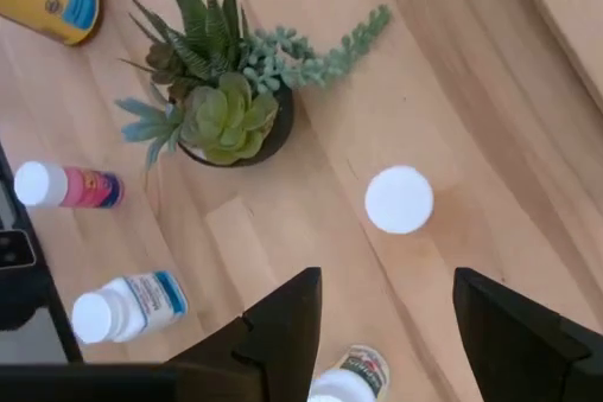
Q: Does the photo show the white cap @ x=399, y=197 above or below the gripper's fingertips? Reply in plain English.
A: In the photo, the white cap @ x=399, y=197 is above the gripper's fingertips.
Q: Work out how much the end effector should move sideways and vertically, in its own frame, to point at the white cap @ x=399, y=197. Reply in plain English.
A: To center the white cap @ x=399, y=197 on the tool axis, the gripper moves 0.017 m right and 0.022 m down.
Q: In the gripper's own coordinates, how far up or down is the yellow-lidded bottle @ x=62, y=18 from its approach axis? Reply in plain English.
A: The up/down move of the end effector in its own frame that lines it up with the yellow-lidded bottle @ x=62, y=18 is 0.106 m up.
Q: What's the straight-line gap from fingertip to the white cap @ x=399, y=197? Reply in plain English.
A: roughly 0.149 m
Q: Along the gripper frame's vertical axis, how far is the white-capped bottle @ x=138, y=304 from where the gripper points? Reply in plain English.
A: The up/down offset of the white-capped bottle @ x=138, y=304 from the tool axis, in the tool frame, is 0.124 m down.
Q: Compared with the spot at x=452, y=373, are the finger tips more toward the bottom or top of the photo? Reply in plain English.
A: The finger tips are nearer the top of the photo than the spot at x=452, y=373.
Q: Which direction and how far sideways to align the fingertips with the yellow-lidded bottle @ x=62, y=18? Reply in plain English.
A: 0.296 m left, approximately.
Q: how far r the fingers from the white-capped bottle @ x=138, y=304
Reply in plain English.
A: The fingertips are 0.289 m from the white-capped bottle @ x=138, y=304.
